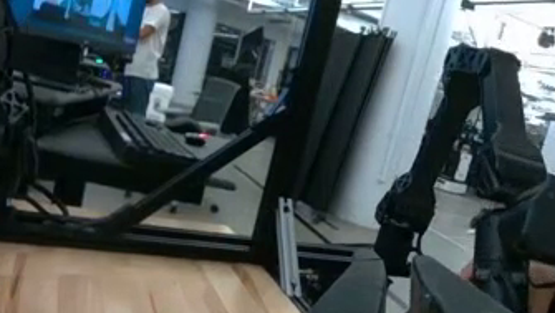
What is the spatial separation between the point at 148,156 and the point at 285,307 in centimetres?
35.4

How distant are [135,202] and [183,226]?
0.076 metres

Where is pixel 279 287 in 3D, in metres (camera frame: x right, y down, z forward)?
(0.003, 0.156, 0.639)

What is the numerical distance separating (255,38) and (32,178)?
3.360m

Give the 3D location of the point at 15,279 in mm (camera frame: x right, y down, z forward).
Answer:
(-242, 116, 530)

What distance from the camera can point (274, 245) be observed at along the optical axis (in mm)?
686

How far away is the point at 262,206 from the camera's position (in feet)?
2.289

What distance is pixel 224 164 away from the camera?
2.274 ft

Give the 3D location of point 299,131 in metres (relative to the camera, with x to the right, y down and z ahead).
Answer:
(0.029, -0.031, 0.685)

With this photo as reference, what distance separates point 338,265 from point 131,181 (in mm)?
342

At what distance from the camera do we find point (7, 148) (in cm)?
57.9

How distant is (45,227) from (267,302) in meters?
0.257

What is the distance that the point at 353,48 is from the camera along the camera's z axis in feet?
8.152

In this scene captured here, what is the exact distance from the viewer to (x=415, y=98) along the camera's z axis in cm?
288.9

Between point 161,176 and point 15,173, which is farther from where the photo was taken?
point 161,176

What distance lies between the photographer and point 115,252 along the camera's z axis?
0.639m

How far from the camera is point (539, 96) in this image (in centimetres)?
410.9

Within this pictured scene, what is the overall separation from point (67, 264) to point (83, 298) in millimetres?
76

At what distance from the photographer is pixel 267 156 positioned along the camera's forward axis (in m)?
0.746
